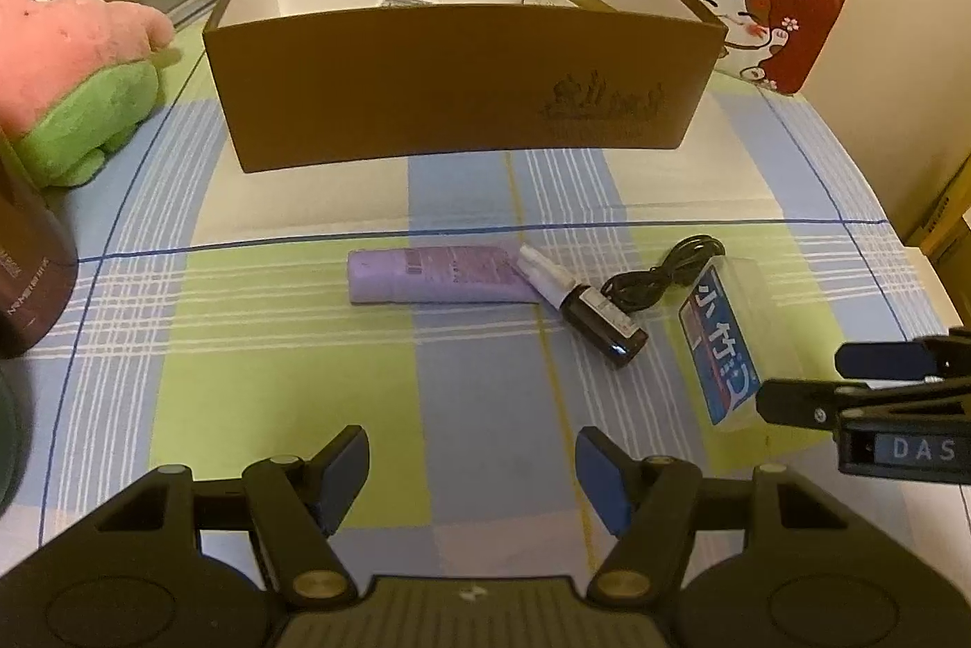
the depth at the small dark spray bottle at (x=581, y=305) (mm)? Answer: 274 mm
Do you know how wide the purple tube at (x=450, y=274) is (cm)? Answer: 3 cm
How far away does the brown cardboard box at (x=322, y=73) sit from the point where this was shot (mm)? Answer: 282 mm
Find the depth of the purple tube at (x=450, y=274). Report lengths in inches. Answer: 11 in
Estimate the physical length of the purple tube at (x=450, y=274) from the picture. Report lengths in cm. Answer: 10 cm
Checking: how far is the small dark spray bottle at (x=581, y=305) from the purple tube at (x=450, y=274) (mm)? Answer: 73 mm
